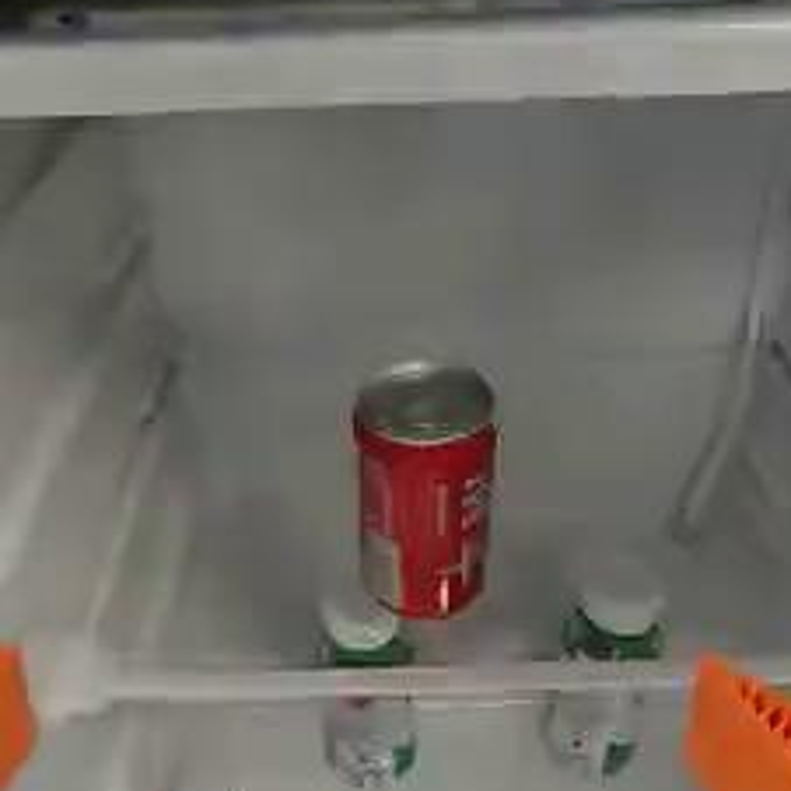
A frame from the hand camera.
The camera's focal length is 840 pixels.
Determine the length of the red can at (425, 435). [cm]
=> 11.2
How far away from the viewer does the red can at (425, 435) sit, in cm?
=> 32.3
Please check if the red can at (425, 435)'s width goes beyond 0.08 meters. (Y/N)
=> N
